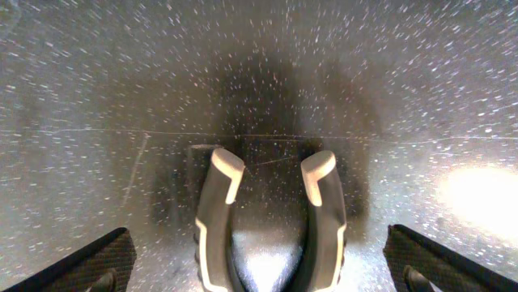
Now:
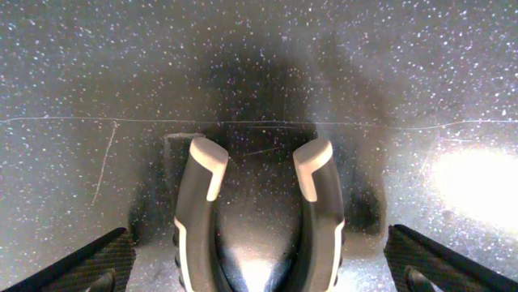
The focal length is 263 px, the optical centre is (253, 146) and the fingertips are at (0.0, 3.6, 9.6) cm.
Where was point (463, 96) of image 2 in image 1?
[451, 115]
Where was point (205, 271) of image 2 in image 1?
[222, 267]
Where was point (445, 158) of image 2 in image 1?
[437, 170]
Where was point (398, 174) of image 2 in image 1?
[395, 184]
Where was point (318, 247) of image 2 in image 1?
[322, 249]
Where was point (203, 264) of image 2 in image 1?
[220, 261]
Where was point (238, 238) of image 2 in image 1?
[250, 239]
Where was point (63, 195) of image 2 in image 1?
[97, 197]
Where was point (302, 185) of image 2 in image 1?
[308, 191]
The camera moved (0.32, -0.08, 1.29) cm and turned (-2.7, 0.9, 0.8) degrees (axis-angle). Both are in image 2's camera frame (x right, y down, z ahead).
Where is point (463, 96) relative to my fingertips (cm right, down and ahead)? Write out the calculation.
Match in image 1: (451, 115)
Lens distortion: small
With the camera's turn undone = (451, 115) rotated by (2.7, -0.9, -0.8) degrees = (445, 100)
Disparity in x = 445 - 463 = -18 px
Pixels from centre = 445 - 253 = 192 px
Depth = (focal length · move right - pixels from centre · move ahead) / disparity = (263 · 0.32 - 192 · 1.29) / (-18) = (84.16 - 247.68) / (-18) = -163.52 / (-18) = 9.1 cm
Right of the camera = (x - centre x) · depth / focal length = (463 - 253) · 9.1 / 263 = 7.3 cm
Down from the camera = (y - centre y) · depth / focal length = (96 - 146) · 9.1 / 263 = -1.7 cm
Offset = (right, down, depth) - fingertips = (7.3, -1.7, 9.1) - (0.0, 3.6, 9.6) = (7.3, -5.3, -0.5) cm
Is that point where the fingertips would close? no
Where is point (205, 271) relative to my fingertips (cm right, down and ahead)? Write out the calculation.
Match in image 1: (222, 267)
Lens distortion: small
With the camera's turn undone = (222, 267) rotated by (2.7, -0.9, -0.8) degrees = (220, 253)
Disparity in y = 253 - 271 = -18 px
Pixels from centre = 253 - 146 = 107 px
Depth = (focal length · move down - pixels from centre · move ahead) / disparity = (263 · (-0.08) - 107 · 1.29) / (-18) = (-21.04 - 138.03) / (-18) = -159.07 / (-18) = 8.8 cm
Right of the camera = (x - centre x) · depth / focal length = (205 - 253) · 8.8 / 263 = -1.6 cm
Down from the camera = (y - centre y) · depth / focal length = (271 - 146) · 8.8 / 263 = 4.2 cm
Offset = (right, down, depth) - fingertips = (-1.6, 4.2, 8.8) - (0.0, 3.6, 9.6) = (-1.6, 0.6, -0.8) cm
Is that point where the fingertips would close? yes
